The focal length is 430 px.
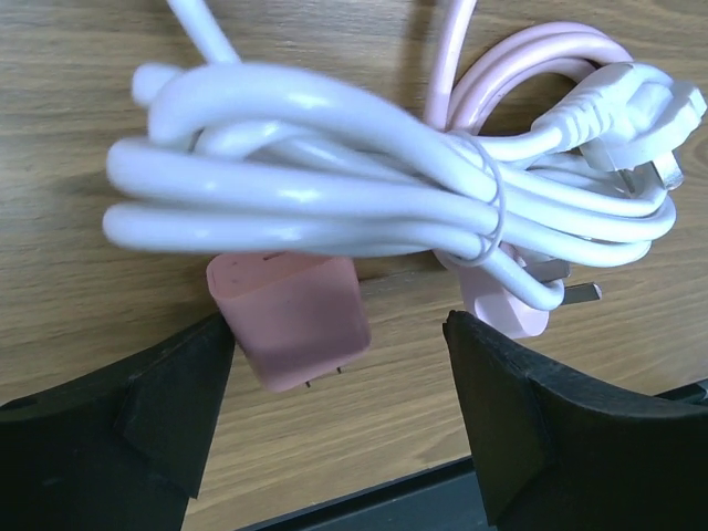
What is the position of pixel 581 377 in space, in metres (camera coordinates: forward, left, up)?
(0.089, -0.046, -0.022)

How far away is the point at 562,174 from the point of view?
0.456 ft

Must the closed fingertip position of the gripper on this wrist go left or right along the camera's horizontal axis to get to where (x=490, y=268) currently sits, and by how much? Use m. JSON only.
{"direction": "right", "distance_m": 0.040}

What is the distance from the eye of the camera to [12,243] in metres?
0.115

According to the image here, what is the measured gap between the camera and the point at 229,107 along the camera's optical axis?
0.064 m

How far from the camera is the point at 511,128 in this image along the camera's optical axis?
0.155 meters

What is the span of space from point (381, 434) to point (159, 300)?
13.2 centimetres

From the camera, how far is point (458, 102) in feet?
0.440

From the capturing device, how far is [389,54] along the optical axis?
0.127 metres

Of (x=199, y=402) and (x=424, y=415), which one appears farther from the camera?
(x=424, y=415)

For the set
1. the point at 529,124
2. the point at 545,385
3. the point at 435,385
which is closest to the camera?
the point at 545,385

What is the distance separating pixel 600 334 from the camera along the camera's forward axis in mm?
250

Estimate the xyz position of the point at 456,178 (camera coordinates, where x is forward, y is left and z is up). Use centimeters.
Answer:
(9.0, -2.1, 1.9)

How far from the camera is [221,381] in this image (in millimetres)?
137

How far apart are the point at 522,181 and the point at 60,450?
10.9cm

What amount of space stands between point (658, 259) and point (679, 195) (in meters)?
0.038

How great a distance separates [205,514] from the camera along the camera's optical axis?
19.9 centimetres

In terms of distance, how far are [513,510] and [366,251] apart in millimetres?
64

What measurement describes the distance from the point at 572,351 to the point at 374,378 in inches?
5.02

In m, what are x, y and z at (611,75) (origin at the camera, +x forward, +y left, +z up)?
(0.125, -0.074, 0.057)

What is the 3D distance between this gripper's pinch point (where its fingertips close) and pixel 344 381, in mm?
51

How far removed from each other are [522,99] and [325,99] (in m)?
0.111

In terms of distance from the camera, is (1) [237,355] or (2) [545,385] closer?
(2) [545,385]

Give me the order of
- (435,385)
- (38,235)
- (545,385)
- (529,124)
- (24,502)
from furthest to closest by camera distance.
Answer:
1. (435,385)
2. (529,124)
3. (38,235)
4. (545,385)
5. (24,502)

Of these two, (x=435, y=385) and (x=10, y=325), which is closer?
(x=10, y=325)

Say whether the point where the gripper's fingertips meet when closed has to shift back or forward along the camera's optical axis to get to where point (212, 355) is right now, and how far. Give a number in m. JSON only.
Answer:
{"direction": "back", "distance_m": 0.020}

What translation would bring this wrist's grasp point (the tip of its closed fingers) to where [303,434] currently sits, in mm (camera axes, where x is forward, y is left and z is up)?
(47, 19, -58)
